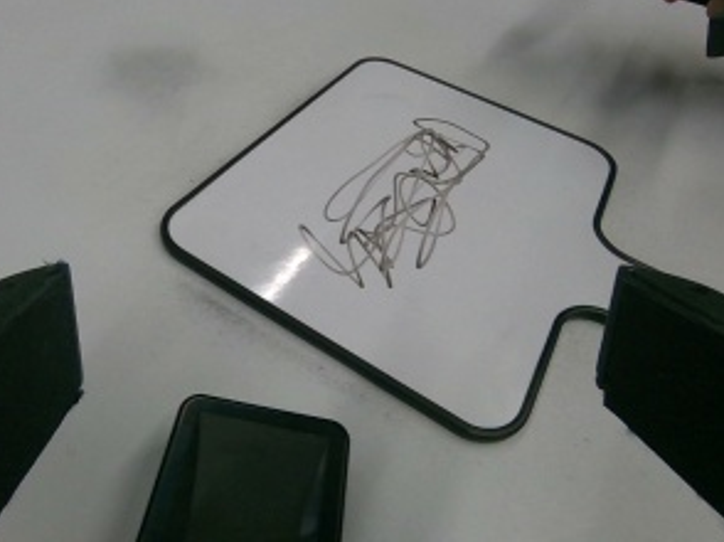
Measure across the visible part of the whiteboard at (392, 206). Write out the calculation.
Real size ≈ 16.3 cm
Edge pixels: (270, 130), (565, 313)
Size in the image = √((565 − 270)² + (313 − 130)²) = 347 px
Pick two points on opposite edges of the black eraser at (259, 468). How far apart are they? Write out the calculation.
Real size ≈ 4.8 cm
Edge pixels: (161, 468), (345, 468)
Size in the image = 345 − 161 = 184 px
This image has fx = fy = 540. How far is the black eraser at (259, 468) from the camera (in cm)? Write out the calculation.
Depth = focal length × real size / size in the image = 540 × 4.8 / 184 = 14.1 cm
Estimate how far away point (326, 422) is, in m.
0.150
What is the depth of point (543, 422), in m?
0.187
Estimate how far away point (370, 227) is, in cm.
23.9
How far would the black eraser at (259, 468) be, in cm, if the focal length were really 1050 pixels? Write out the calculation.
Depth = focal length × real size / size in the image = 1050 × 4.8 / 184 = 27.4 cm
